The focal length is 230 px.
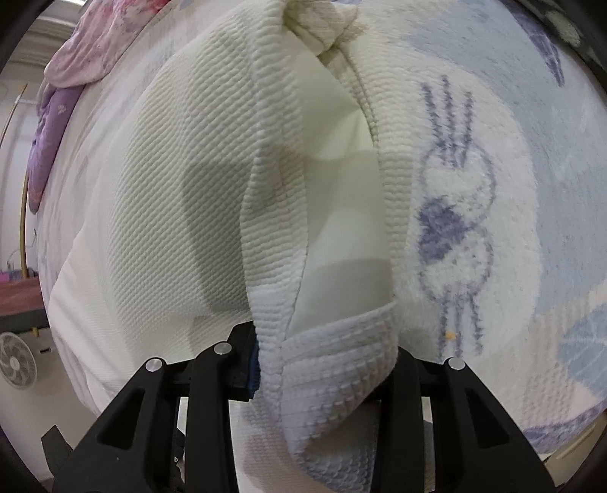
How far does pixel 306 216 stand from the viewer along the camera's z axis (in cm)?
8.4

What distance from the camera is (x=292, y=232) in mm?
84
